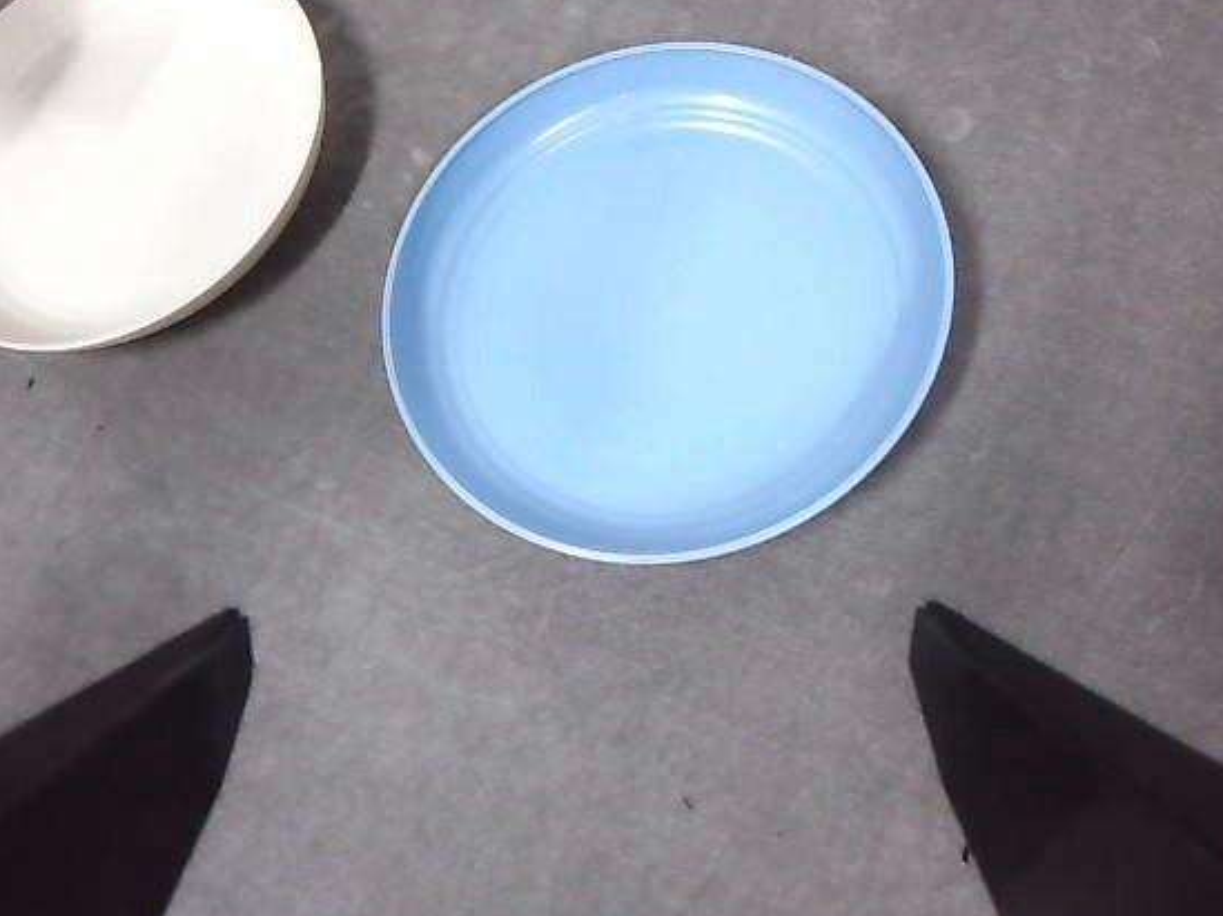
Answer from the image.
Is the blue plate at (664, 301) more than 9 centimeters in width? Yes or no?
Yes
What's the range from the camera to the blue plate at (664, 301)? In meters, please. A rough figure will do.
0.37 meters
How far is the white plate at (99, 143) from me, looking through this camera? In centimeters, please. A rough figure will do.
46 centimeters
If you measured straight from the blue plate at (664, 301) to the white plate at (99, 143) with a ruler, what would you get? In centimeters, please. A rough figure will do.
28 centimeters
